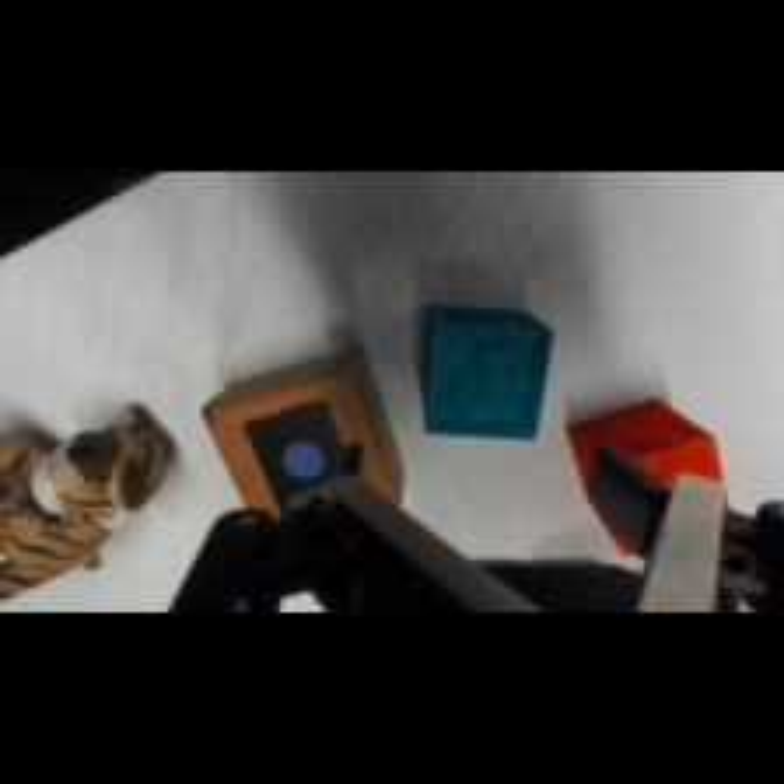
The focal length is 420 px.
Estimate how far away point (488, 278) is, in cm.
22.8
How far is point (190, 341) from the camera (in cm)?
24.8
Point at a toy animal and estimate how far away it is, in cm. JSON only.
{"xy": [75, 491], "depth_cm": 22.3}
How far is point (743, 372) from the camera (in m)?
0.238
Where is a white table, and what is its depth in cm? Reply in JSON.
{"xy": [211, 281], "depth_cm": 23.6}
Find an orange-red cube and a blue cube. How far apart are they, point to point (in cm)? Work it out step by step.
Orange-red cube: at (649, 453), depth: about 20.9 cm
Blue cube: at (484, 369), depth: about 19.4 cm
Offset across the image: about 9.4 cm
Depth offset = 20.9 - 19.4 = 1.5 cm
Distance = sqrt(offset across the image^2 + depth offset^2) = sqrt(9.4^2 + 1.5^2) = 9.5 cm
